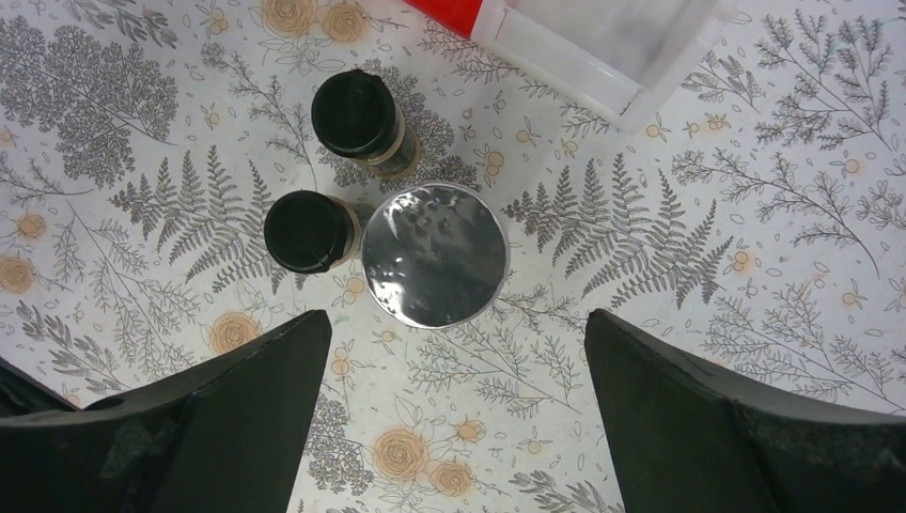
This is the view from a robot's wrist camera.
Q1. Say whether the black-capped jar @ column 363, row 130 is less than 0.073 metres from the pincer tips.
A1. no

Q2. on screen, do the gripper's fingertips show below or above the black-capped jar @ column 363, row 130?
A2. below

